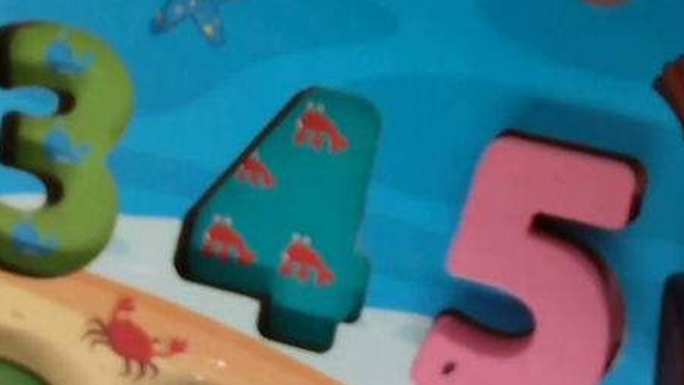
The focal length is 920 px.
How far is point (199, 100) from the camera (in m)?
0.148
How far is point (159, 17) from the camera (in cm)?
14.8
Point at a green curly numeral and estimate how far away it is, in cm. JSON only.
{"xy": [63, 148], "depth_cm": 15.3}
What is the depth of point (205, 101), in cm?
14.7
